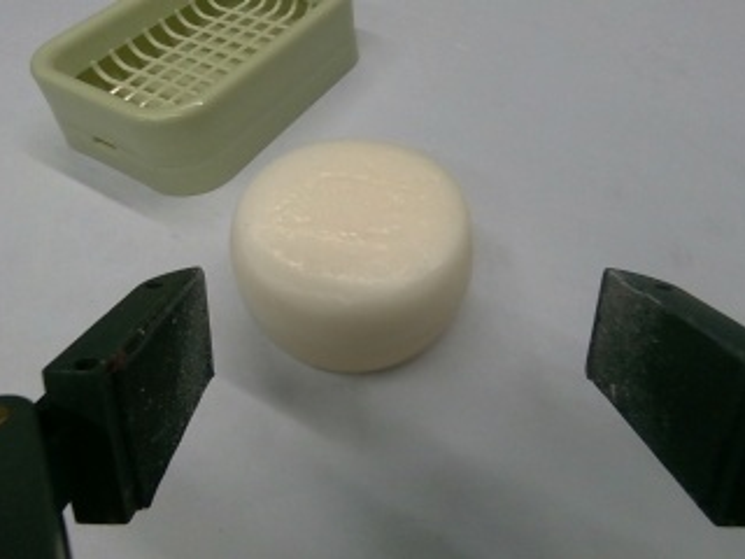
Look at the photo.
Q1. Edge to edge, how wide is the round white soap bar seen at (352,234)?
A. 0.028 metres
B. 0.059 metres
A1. B

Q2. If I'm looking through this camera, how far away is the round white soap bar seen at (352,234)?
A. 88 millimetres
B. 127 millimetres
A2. B

